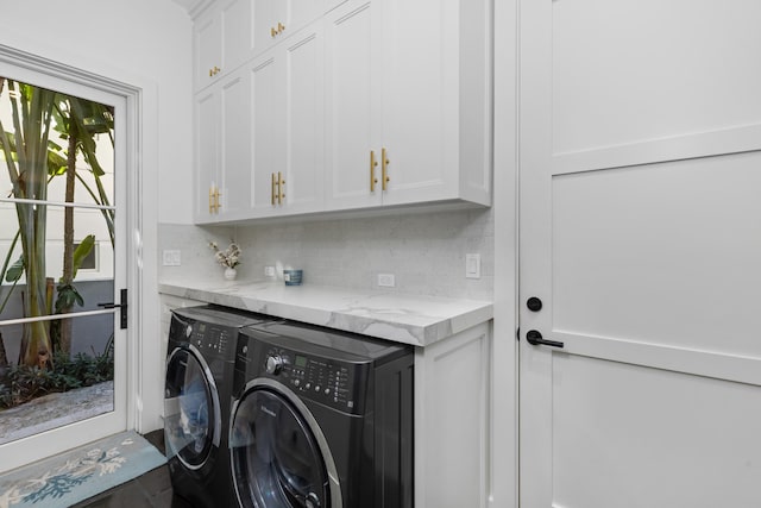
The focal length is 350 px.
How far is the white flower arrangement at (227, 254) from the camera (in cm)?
261.9
